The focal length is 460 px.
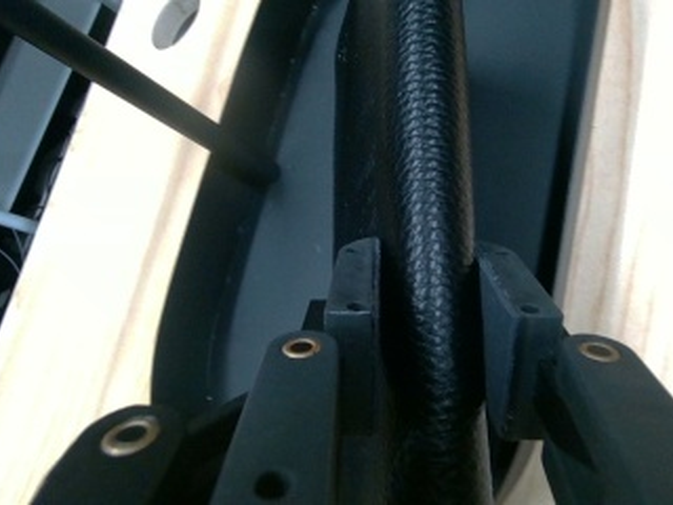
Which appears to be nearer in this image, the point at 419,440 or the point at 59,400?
the point at 419,440

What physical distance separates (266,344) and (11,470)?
0.196 metres

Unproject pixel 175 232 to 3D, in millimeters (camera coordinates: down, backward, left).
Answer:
(-11, -266, 90)

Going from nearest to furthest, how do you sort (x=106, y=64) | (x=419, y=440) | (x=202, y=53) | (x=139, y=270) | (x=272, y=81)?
(x=419, y=440) < (x=106, y=64) < (x=272, y=81) < (x=139, y=270) < (x=202, y=53)

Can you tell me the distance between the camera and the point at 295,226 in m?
0.215

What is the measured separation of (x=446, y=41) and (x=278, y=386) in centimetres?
8.7

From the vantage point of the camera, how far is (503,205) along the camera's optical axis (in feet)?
0.519

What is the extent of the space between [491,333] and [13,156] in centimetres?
156.4

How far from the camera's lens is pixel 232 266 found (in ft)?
0.728

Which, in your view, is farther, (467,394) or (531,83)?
(531,83)

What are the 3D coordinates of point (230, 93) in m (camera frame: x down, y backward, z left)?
(-0.074, -0.216, 0.049)

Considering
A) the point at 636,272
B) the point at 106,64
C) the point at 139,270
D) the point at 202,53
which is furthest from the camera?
the point at 202,53

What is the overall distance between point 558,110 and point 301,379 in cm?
14.3

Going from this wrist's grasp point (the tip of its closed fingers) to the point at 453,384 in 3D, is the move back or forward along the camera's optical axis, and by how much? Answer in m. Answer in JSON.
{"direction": "back", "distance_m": 0.027}

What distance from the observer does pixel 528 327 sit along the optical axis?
7.3 cm

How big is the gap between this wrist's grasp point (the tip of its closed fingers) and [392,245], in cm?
1.8

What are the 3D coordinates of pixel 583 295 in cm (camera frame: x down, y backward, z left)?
(1.4, -14.0, -8.0)

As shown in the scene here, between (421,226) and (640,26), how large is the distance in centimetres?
13.2

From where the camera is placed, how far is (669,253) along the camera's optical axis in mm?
130

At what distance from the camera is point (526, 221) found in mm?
151

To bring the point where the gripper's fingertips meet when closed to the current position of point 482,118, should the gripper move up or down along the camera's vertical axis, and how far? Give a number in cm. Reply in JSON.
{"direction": "up", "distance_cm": 6.0}

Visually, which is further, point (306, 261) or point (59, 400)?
point (59, 400)

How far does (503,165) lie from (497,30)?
0.063m

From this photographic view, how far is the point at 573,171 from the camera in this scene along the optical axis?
0.481ft

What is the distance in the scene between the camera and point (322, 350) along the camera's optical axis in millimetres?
71

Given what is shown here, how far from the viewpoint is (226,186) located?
217mm

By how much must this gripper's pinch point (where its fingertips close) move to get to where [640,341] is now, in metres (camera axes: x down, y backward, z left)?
(0.019, -0.016, -0.071)
